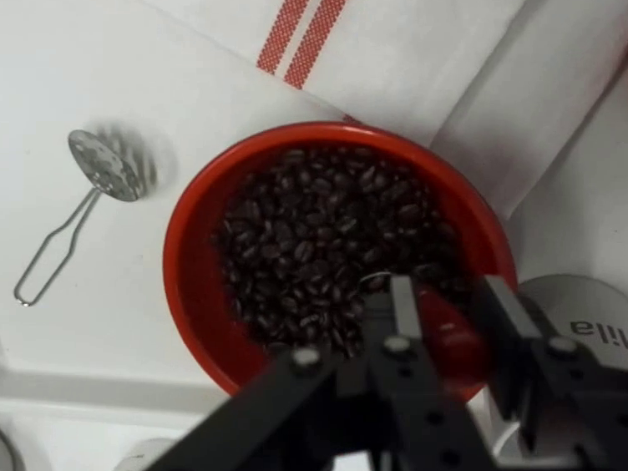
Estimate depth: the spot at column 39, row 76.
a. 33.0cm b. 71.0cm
a
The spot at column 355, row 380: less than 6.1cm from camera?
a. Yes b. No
b
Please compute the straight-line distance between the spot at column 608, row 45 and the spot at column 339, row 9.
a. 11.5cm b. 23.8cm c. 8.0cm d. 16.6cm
a
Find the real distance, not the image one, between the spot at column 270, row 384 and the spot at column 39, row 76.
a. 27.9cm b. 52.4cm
a
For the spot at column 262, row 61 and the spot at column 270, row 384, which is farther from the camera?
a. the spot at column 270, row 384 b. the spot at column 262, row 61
b
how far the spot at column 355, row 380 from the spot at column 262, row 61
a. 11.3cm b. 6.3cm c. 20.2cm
c
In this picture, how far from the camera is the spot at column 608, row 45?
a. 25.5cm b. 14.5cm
a
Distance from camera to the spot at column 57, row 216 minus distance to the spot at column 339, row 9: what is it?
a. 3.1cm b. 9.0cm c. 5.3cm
b
